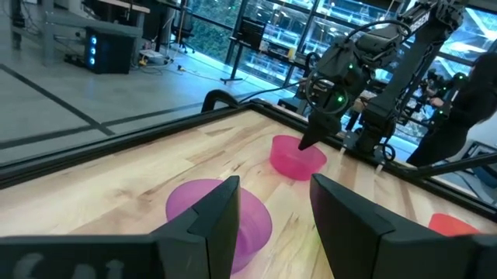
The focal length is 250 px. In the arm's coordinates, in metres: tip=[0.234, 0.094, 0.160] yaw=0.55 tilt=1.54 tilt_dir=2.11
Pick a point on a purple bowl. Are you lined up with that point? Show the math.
Purple bowl: at (255, 222)
Spot straight below the gripper: below the image
Gap right in the image ≈ 0.044 m
Gap up in the image ≈ 0.158 m
Image right, in the arm's axes = (cos(yaw), sin(yaw)) = (cos(0.55), sin(0.55)) = (0.853, 0.523)
Image up, in the arm's axes = (-sin(yaw), cos(yaw)) = (-0.523, 0.853)
Move = gap right × image right + gap up × image up = 0.044 × (0.853, 0.523) + 0.158 × (-0.523, 0.853) = (-0.045, 0.158) m
New position = tip + move = (0.234, 0.094) + (-0.045, 0.158) = (0.189, 0.252) m
Length of the move = √((-0.045)² + 0.158²) = 0.164 m
Lined up (within 0.02 m)? 0.164 ≥ 0.02, so no
